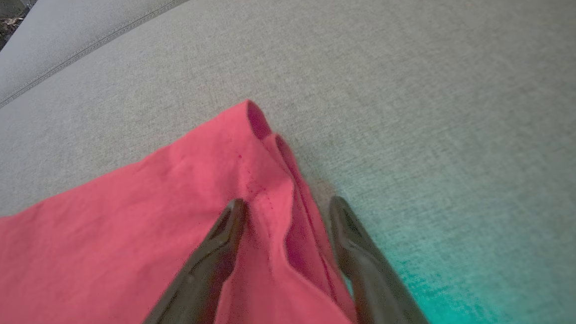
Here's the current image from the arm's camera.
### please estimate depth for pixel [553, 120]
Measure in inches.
Depth: 3.8 inches.

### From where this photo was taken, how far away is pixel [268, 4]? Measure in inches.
7.8 inches or so.

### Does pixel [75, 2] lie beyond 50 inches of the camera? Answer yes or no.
no

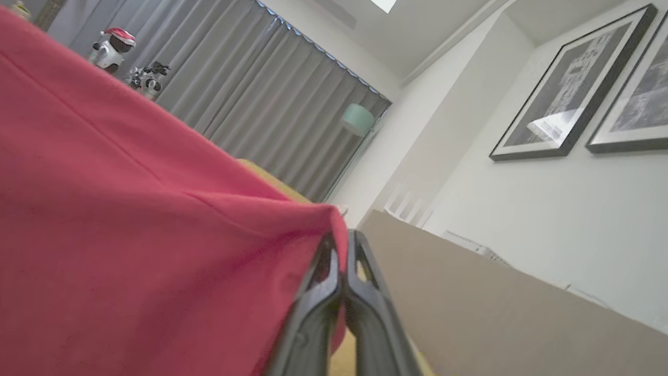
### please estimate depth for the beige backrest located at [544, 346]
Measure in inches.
Depth: 16.9 inches.

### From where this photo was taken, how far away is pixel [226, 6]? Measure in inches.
137.3 inches or so.

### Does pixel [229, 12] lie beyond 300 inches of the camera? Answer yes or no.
no

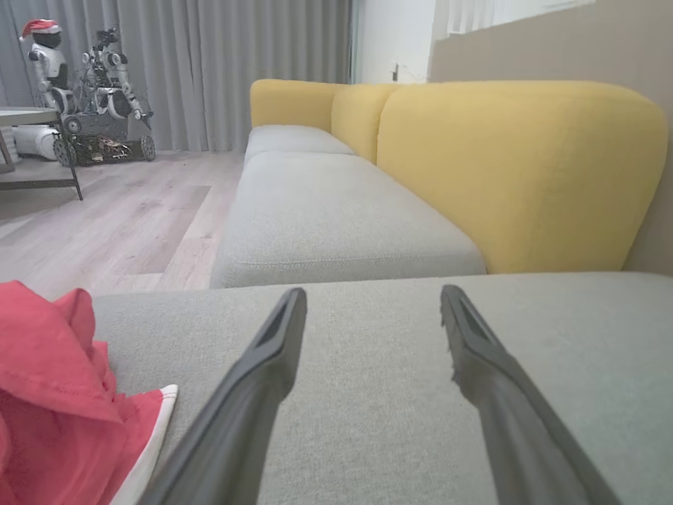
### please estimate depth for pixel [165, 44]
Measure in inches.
Depth: 123.8 inches.

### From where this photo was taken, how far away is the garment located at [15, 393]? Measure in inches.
7.4 inches or so.

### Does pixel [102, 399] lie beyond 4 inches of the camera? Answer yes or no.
yes

